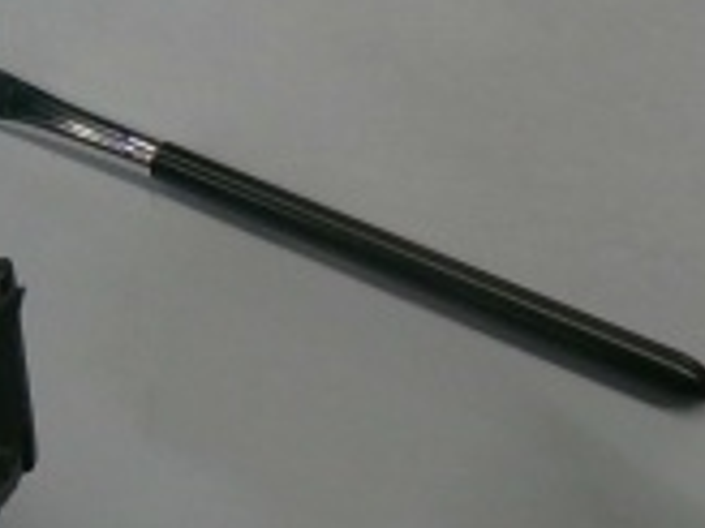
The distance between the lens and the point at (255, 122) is 18 cm.
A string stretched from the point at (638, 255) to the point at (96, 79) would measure 11 cm.
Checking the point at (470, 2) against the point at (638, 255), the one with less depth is the point at (638, 255).
